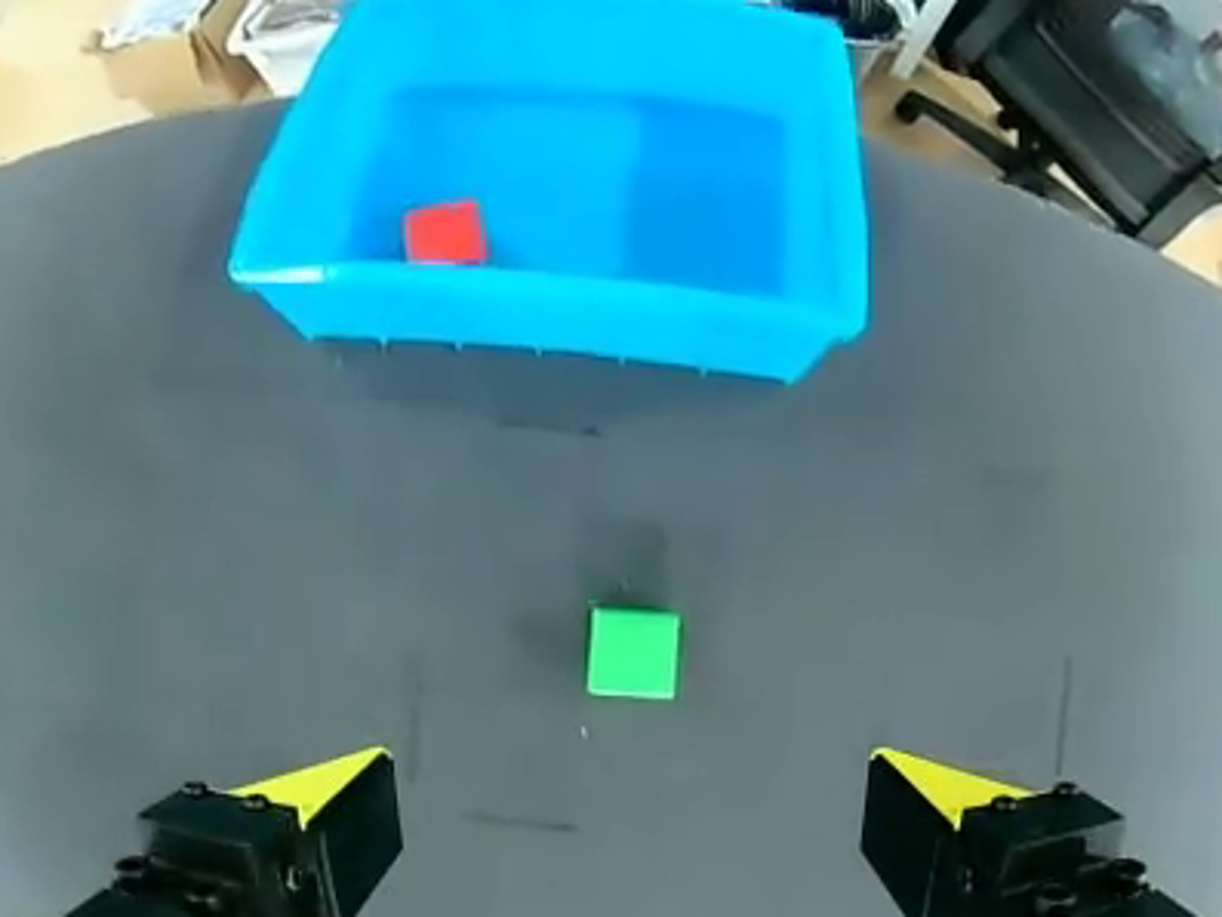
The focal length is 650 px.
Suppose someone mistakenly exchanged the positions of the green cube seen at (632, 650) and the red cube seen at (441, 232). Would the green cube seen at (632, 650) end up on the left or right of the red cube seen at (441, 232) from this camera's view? left
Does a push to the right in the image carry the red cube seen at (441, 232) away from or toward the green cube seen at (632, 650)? toward
